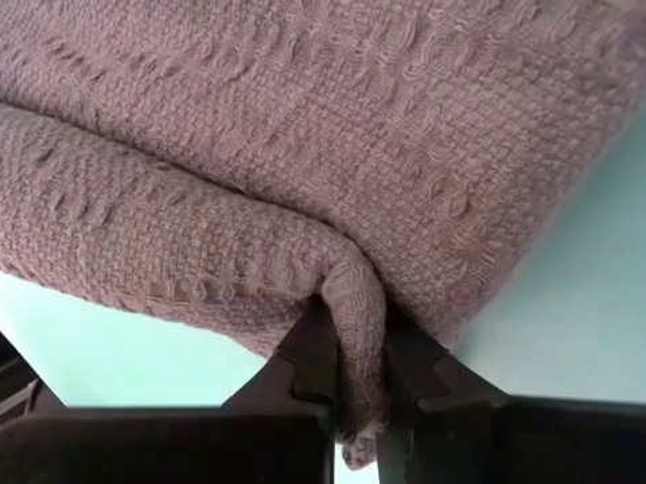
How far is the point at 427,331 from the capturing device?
10.3 centimetres

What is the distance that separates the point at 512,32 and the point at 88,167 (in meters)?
0.106

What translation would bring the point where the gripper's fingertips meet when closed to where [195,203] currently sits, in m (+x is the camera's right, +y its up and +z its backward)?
(-0.037, 0.029, -0.001)

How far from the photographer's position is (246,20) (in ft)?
0.341

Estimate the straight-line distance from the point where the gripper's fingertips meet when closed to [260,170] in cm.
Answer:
4.3

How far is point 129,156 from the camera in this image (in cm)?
11.9

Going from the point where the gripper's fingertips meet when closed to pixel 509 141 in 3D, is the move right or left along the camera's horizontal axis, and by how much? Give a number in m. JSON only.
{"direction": "right", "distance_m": 0.033}

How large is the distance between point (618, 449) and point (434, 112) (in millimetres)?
73

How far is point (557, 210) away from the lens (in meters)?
0.095

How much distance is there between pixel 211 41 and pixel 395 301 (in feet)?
0.259

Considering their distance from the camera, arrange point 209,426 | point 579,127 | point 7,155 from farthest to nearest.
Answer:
point 7,155 > point 579,127 > point 209,426

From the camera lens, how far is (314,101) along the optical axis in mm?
104

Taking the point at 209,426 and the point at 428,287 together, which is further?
the point at 428,287

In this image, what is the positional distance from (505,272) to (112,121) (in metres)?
0.112

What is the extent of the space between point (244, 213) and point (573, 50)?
76 mm

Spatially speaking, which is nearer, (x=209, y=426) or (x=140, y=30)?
(x=209, y=426)

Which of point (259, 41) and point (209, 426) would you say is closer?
point (209, 426)

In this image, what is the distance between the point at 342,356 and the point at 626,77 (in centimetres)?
7.3

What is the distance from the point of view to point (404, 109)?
0.096 metres

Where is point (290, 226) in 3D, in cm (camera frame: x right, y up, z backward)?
(-0.8, 0.4, -10.4)

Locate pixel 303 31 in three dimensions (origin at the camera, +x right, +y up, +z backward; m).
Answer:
(-0.005, 0.049, -0.101)

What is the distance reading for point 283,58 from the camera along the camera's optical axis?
0.104 m

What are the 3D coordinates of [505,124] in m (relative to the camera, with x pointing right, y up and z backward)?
(0.036, 0.023, -0.088)

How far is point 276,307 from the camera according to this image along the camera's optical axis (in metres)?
0.105

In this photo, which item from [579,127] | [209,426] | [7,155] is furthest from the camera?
[7,155]

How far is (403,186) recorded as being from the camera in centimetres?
9.9
